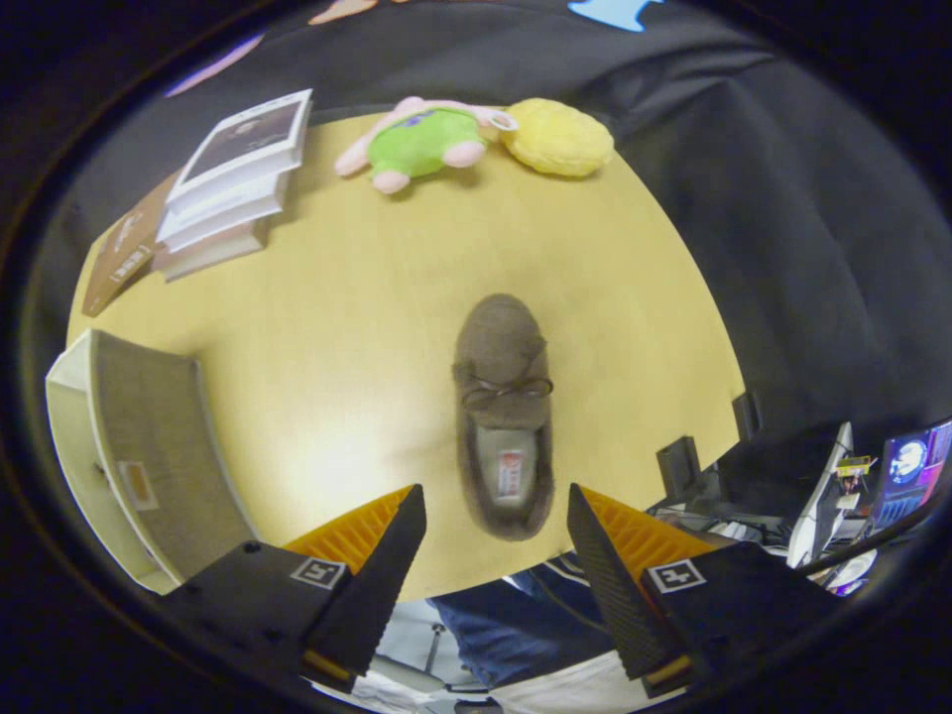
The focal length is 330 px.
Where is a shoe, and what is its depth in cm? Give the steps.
Location: (501, 348)
Edges: (457, 420), (549, 415)
Span in pixels = sqrt((549 - 457)^2 + (420 - 415)^2) = 92 px
True span ≈ 7.1 cm
Depth = focal length * true span / span in pixels = 330 * 7.1 / 92 = 25.5 cm
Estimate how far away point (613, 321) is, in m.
0.369
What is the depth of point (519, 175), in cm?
39.5
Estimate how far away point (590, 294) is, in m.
0.370
